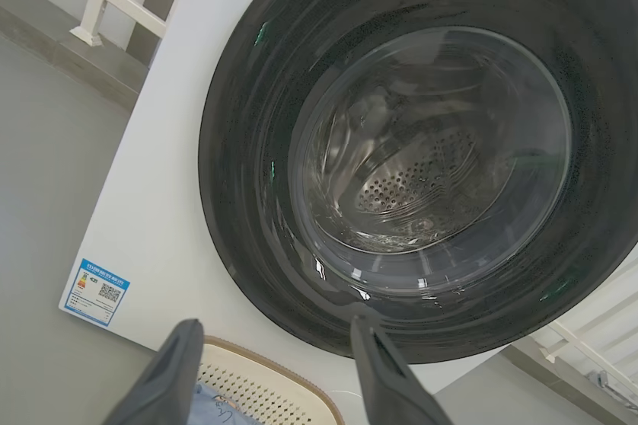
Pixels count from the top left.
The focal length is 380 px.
Any idea how wide the blue sticker seen at (93, 301) is? Report lengths in millimeters. Return JSON.
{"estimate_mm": 65}

Say how far the blue sticker seen at (93, 301) is from the basket seen at (275, 396). Report lengths in millimeters. Return JSON.
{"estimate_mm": 304}

What depth does the camera see the blue sticker seen at (93, 301) at? Report lengths in millimeters. Return JSON.
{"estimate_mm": 525}

